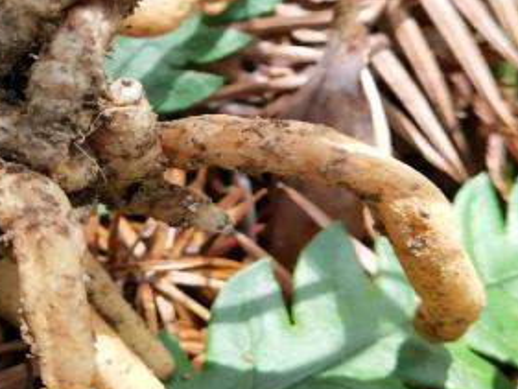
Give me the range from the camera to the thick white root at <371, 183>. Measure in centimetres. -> Approx. 23.9 centimeters.
